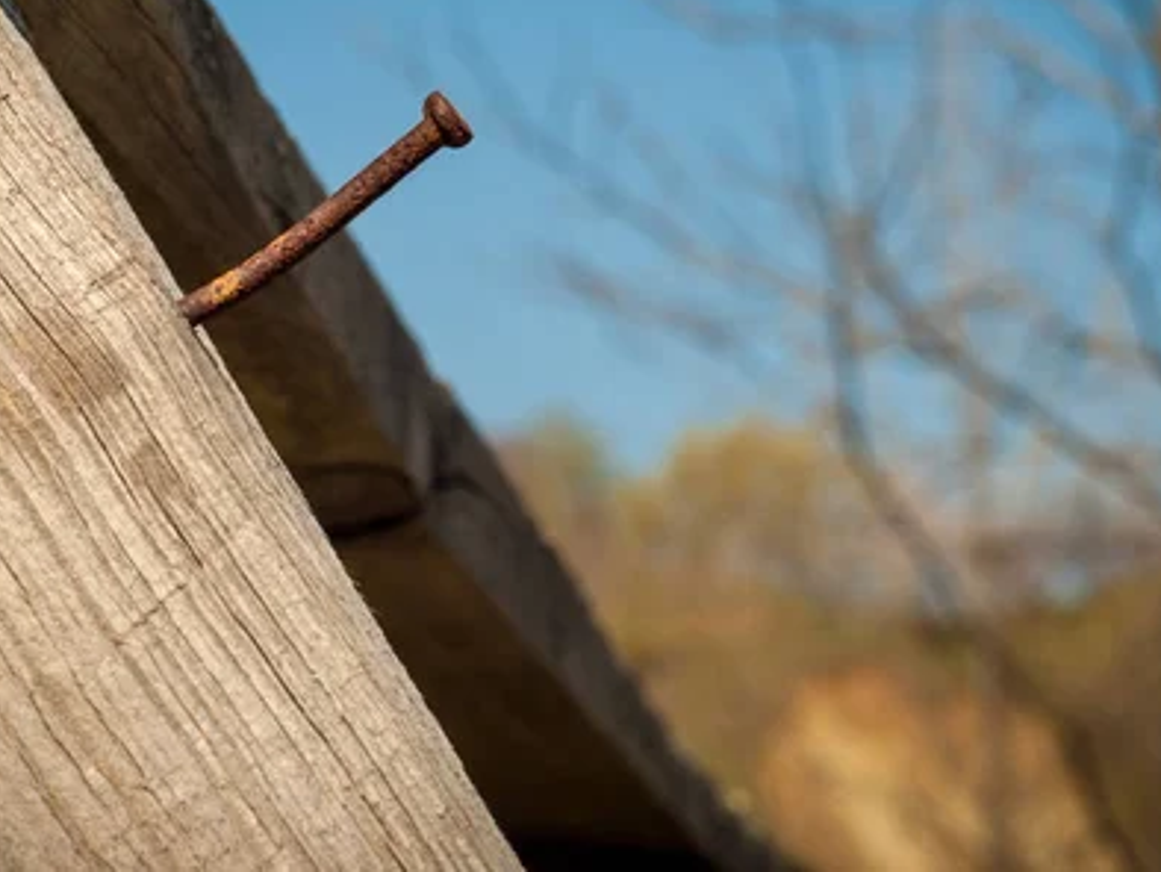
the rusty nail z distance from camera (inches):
13.7
